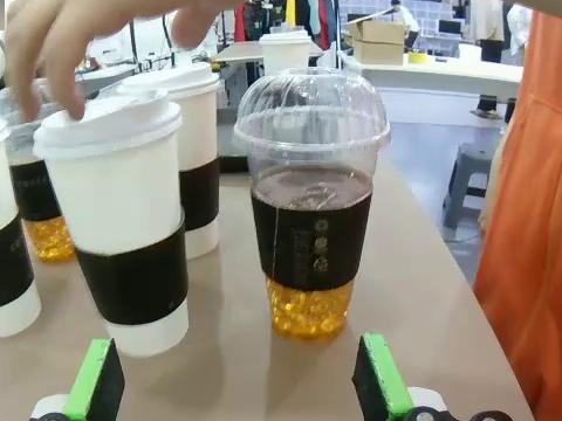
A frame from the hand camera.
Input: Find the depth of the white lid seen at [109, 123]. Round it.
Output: The white lid seen at [109, 123] sits about 8 in away.
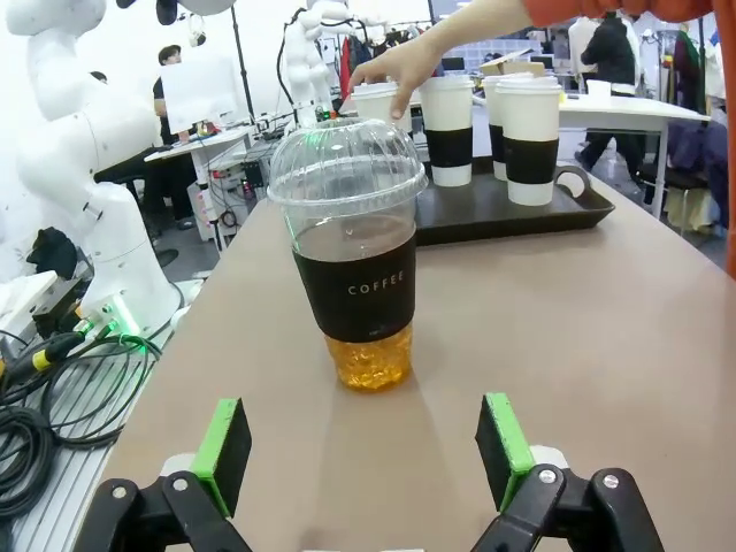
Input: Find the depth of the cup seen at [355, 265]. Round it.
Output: The cup seen at [355, 265] sits about 9 in away.
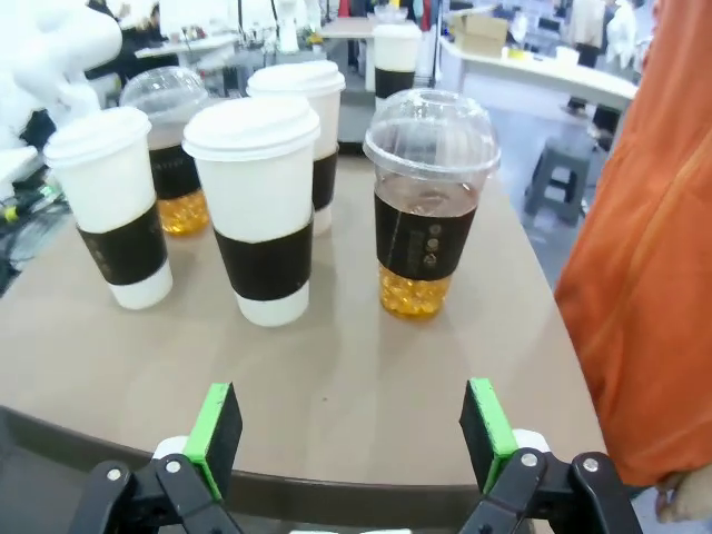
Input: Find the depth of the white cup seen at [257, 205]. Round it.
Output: The white cup seen at [257, 205] sits about 10 in away.
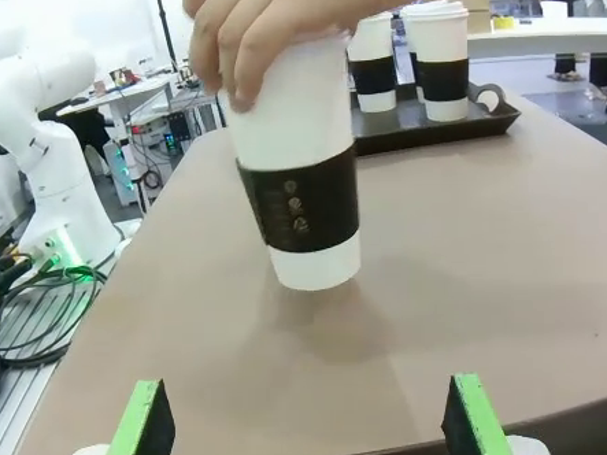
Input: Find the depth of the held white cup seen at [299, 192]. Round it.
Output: The held white cup seen at [299, 192] sits about 11 in away.
